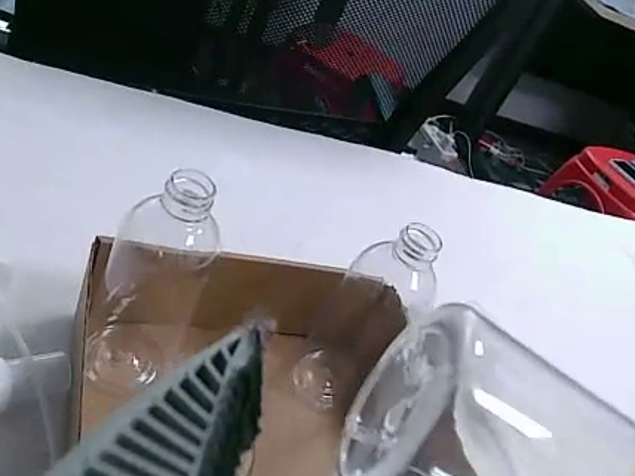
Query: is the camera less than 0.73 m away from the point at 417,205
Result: yes
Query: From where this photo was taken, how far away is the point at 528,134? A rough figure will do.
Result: around 2.36 m
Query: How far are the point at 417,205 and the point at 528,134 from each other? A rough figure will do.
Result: around 1.99 m
